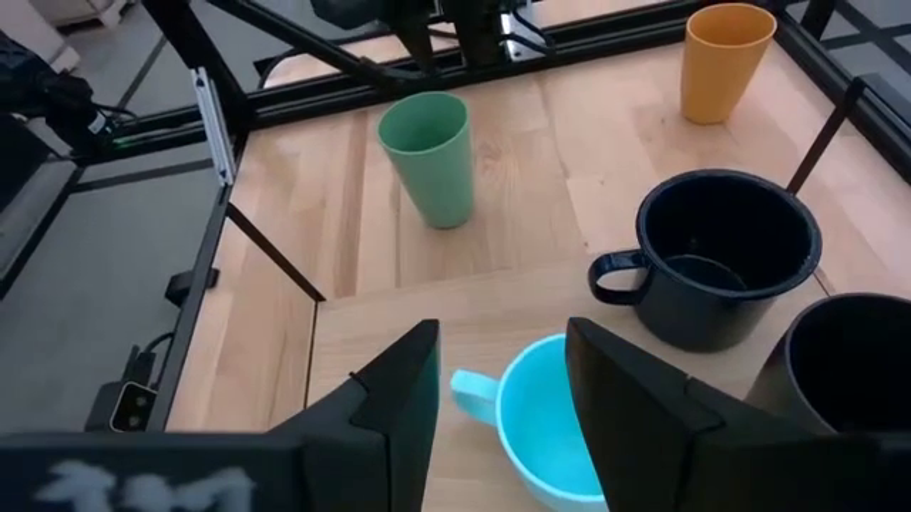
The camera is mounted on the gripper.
Suppose the blue mug at column 520, row 403 doesn't move. Would the cup at column 424, row 135 have to travel farther from the camera or closer to the camera to reach it?

Closer

one word, left or right: which side of the dark mug at column 729, row 251 is the blue mug at column 520, row 403 on in the picture?

Left

Is the cup at column 424, row 135 to the left or right of the dark mug at column 729, row 251 in the image?

Left

Considering only the image's vertical axis, to reach the cup at column 424, row 135, which way does the blue mug at column 520, row 403 need to move?

Up

